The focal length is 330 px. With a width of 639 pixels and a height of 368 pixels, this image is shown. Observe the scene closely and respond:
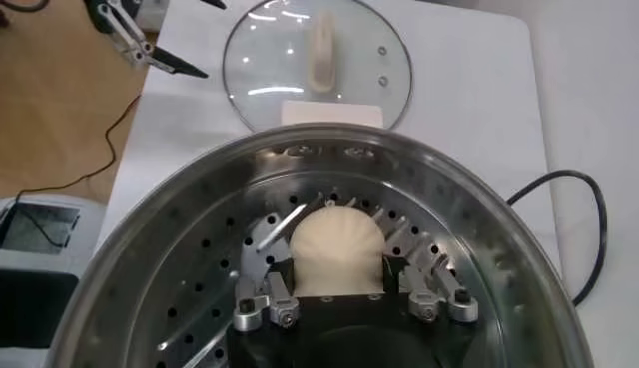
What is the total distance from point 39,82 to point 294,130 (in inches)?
58.37

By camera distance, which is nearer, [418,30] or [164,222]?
[164,222]

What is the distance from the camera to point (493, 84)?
509 millimetres

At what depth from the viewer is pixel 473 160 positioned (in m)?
0.468

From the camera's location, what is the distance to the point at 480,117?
0.489 m

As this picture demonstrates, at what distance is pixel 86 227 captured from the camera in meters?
0.878

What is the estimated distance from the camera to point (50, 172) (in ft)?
3.685

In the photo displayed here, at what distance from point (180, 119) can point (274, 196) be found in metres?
0.258

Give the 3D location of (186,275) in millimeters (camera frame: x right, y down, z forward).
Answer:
(-103, 64, 248)

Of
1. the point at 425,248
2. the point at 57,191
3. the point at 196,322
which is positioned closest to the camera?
the point at 196,322

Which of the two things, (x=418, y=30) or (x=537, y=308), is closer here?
(x=537, y=308)

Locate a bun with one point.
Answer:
(336,253)

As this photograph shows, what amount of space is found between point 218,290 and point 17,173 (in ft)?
4.239

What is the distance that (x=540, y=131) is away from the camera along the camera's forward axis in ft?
1.622

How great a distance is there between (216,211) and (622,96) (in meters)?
0.468

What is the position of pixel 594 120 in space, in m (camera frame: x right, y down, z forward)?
(0.344, -0.088, 0.411)

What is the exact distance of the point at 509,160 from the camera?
474 mm

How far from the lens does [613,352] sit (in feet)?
1.157
